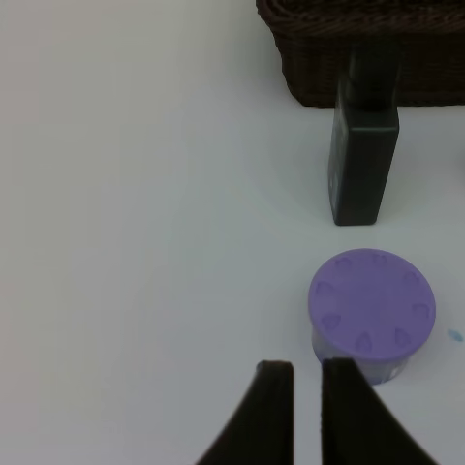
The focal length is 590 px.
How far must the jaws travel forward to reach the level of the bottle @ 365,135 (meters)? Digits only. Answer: 0.263
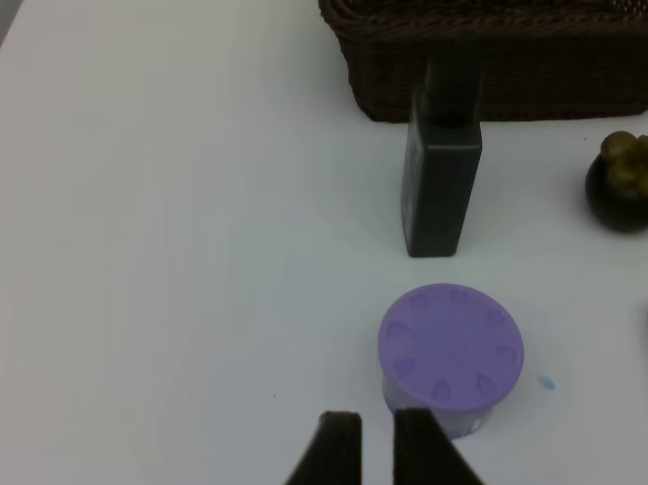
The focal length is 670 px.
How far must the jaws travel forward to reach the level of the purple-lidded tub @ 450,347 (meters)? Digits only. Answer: 0.204
